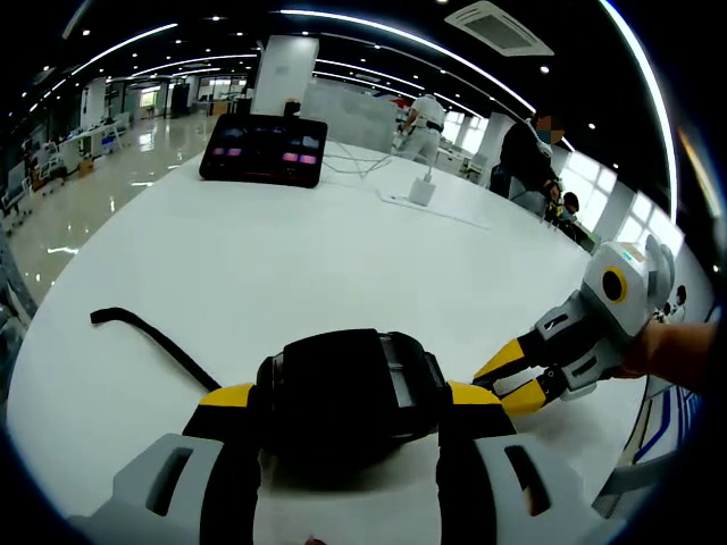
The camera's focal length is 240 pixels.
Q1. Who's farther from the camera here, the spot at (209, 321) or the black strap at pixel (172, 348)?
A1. The spot at (209, 321)

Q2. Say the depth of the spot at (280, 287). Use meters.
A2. 0.21 meters

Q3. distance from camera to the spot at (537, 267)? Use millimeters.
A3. 440 millimeters

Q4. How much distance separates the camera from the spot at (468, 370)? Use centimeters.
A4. 18 centimeters

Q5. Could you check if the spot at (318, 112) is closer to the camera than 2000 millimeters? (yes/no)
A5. Yes

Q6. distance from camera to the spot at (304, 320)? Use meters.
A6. 0.19 meters

